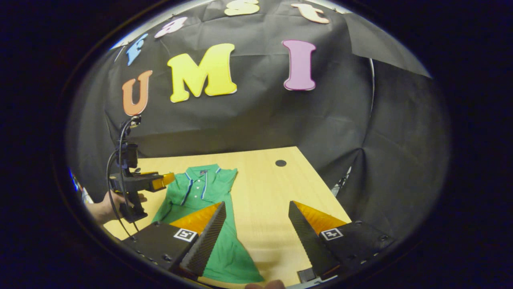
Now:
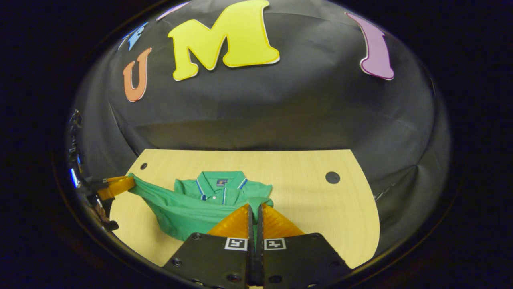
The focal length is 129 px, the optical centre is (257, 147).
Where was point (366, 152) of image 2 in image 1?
[308, 145]
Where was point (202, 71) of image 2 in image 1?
[191, 97]
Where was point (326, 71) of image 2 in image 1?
[264, 94]
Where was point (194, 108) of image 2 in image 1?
[184, 122]
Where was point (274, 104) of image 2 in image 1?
[235, 118]
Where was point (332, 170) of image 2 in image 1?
[280, 159]
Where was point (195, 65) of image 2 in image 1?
[187, 92]
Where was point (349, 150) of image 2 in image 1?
[296, 146]
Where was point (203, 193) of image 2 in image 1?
[191, 179]
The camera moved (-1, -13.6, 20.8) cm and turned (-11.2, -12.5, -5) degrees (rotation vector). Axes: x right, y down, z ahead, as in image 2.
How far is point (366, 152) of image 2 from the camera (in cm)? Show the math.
In image 1: (308, 145)
Lens distortion: too large to triangulate
Estimated depth ≈ 40.6 cm
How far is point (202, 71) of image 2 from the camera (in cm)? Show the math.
In image 1: (191, 97)
Lens distortion: too large to triangulate
Estimated depth ≈ 29.0 cm
